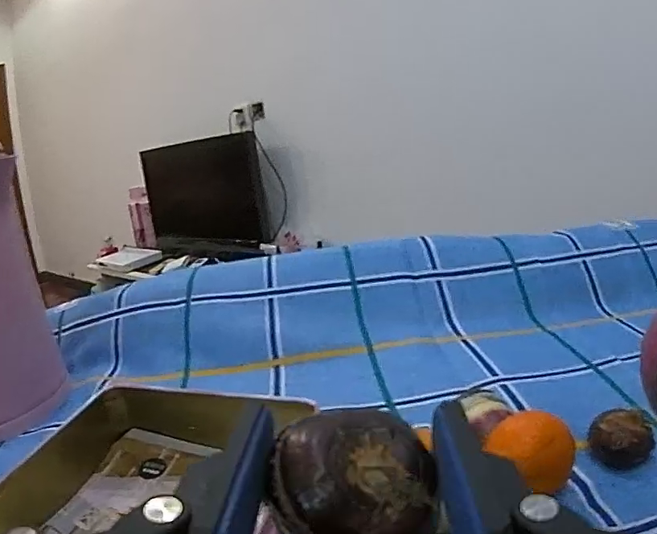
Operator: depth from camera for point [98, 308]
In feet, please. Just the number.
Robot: 1.5
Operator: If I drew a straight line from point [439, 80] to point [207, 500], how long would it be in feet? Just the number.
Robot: 5.0
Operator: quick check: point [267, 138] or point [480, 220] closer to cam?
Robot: point [480, 220]
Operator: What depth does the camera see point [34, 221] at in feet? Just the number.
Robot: 12.4
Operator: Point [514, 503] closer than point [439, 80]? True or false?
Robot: true
